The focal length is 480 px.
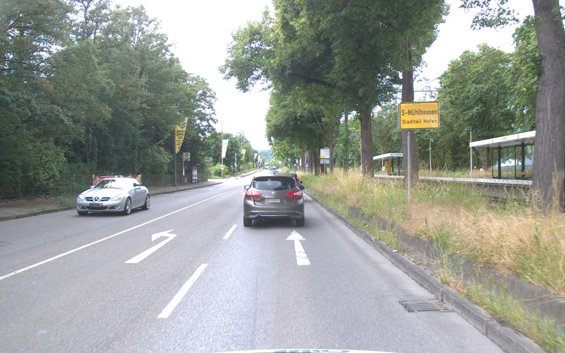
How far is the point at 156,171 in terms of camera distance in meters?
45.4

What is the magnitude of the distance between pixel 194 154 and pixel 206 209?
43287 millimetres

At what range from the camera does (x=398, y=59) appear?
14.0m

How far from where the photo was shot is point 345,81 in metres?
21.5

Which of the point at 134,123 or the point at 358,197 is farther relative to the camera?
the point at 134,123

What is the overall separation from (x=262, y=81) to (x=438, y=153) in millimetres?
51930

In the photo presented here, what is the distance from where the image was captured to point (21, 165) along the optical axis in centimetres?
1987

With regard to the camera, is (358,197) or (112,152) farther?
(112,152)

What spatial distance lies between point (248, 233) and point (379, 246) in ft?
12.6

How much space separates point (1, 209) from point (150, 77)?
78.8 feet

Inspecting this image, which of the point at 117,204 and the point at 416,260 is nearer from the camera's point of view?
the point at 416,260

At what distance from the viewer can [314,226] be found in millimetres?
13743

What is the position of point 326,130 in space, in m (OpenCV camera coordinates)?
(3.47, -3.61, 41.96)

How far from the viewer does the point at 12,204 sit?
66.2ft

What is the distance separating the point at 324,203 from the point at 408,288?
15273 millimetres

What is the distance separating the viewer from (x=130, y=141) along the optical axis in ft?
116

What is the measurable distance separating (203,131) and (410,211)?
52617 millimetres

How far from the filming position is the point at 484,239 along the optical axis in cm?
590

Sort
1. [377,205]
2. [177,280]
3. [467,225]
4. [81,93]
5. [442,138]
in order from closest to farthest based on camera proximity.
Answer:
1. [467,225]
2. [177,280]
3. [377,205]
4. [81,93]
5. [442,138]

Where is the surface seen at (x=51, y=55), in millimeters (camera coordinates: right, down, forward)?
(-10001, -4787, 20211)

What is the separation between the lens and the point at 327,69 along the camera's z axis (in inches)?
911

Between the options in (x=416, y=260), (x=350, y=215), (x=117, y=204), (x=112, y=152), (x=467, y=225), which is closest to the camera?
(x=467, y=225)

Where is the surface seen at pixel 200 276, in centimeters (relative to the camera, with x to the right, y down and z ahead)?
(-130, 148, 715)
